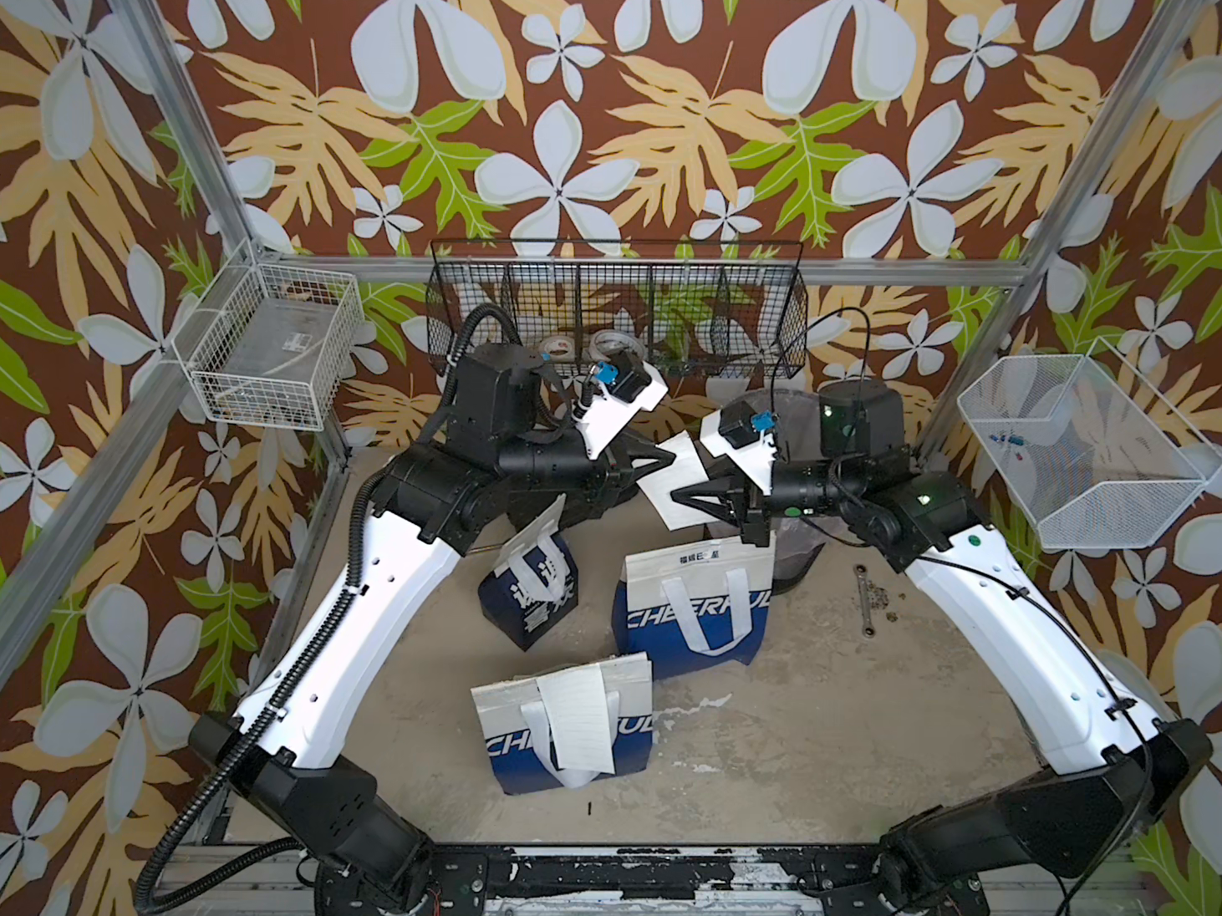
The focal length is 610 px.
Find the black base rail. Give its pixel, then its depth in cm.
(851, 882), 75.8 cm
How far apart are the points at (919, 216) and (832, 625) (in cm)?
63.5
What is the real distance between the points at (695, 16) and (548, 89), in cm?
19.1
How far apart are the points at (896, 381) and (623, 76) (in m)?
0.713
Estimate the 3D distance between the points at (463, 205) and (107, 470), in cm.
56.9
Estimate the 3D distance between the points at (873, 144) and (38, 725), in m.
1.173
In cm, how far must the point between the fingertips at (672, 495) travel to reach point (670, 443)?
7.5
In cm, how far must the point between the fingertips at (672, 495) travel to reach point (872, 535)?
21.0
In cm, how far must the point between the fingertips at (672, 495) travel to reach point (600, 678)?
21.4
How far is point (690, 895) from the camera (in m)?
0.754
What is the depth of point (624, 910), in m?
0.743
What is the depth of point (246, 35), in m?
0.735
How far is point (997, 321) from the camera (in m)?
1.017
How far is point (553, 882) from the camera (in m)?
0.763
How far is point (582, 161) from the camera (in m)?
0.840
